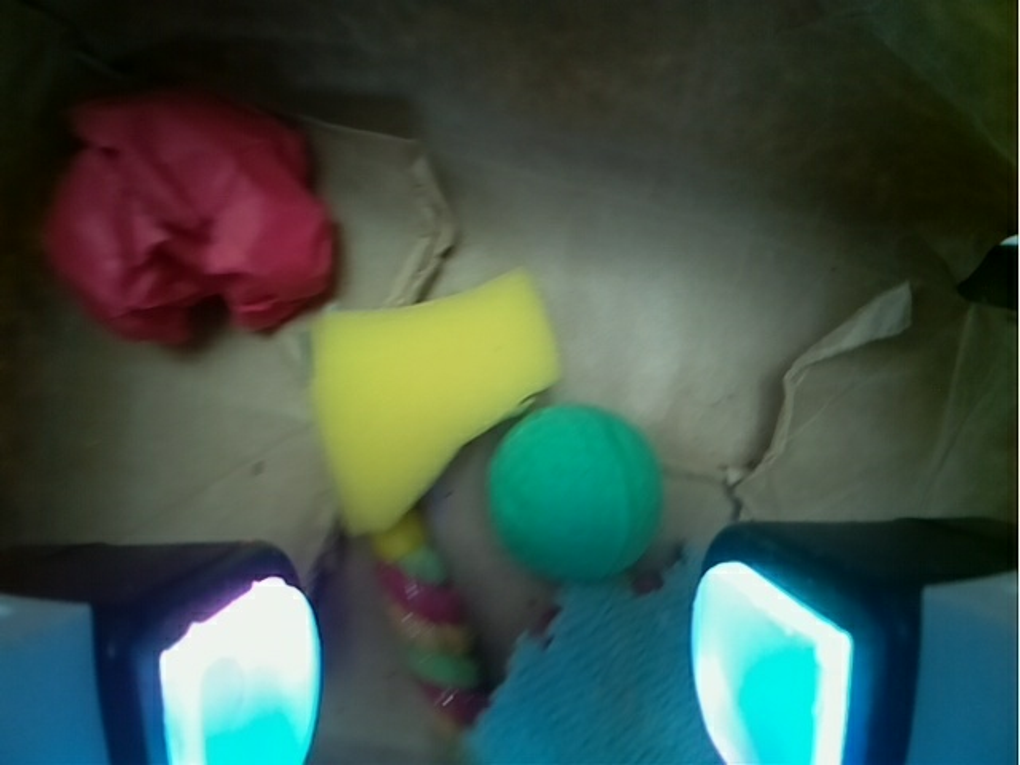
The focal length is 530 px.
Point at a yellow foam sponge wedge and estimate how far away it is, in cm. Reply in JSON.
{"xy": [411, 381], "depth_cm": 10.6}
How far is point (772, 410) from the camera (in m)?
0.14
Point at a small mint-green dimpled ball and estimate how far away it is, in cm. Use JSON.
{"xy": [576, 477], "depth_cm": 10.7}
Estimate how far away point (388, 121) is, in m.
0.13
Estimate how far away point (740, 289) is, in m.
0.14
